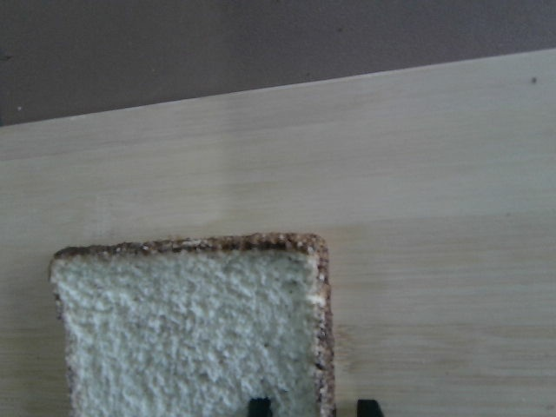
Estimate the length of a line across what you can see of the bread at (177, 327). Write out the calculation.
Actual size ≈ 10.3 cm
Edges: (65, 330), (332, 324)
Apparent size = √((332 − 65)² + (330 − 324)²) = 267 px
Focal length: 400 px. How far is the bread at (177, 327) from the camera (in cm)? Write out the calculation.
Depth = focal length × actual size ÷ apparent size = 400 × 10.3 ÷ 267 = 15.4 cm
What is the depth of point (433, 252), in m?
0.146
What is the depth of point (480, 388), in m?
0.142
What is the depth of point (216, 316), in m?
0.144
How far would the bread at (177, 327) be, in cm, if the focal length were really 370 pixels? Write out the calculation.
Depth = focal length × actual size ÷ apparent size = 370 × 10.3 ÷ 267 = 14.3 cm
